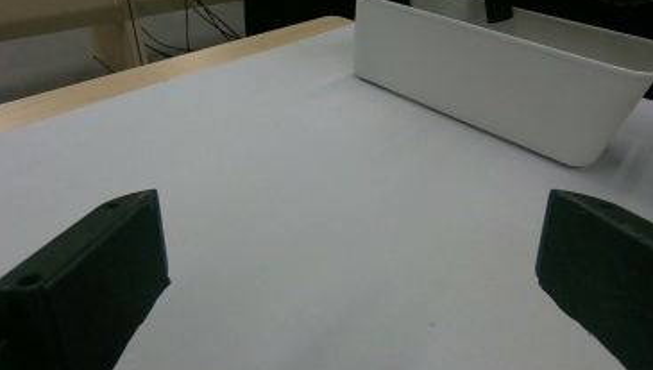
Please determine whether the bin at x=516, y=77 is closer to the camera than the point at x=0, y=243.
nope
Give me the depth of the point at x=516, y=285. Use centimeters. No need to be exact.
25
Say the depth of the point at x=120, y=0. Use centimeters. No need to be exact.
147
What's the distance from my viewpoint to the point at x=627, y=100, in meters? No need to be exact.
0.30
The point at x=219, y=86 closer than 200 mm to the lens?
nope
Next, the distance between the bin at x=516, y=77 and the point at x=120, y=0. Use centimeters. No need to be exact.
162
